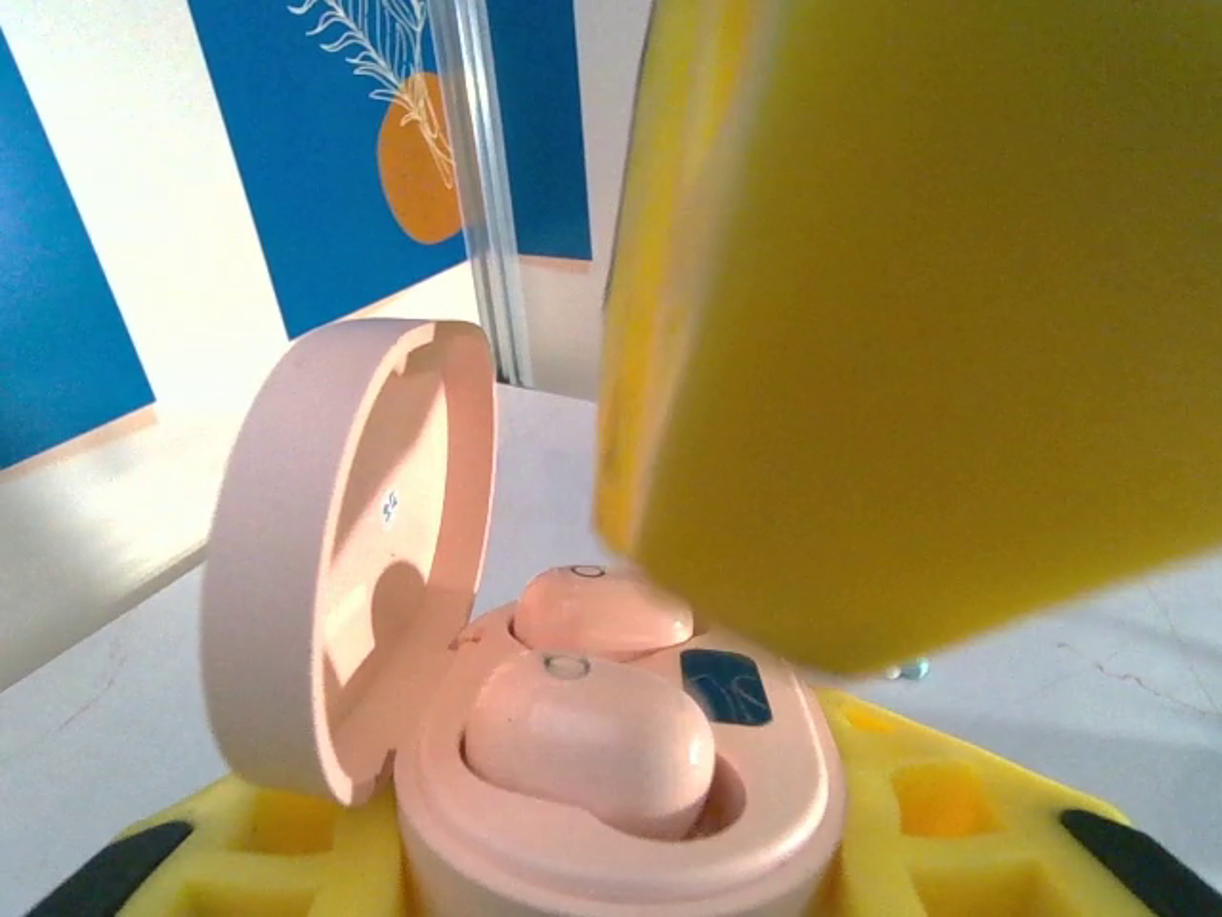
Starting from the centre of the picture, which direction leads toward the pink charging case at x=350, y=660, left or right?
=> Left.
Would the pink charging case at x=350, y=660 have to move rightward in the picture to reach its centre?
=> Yes.
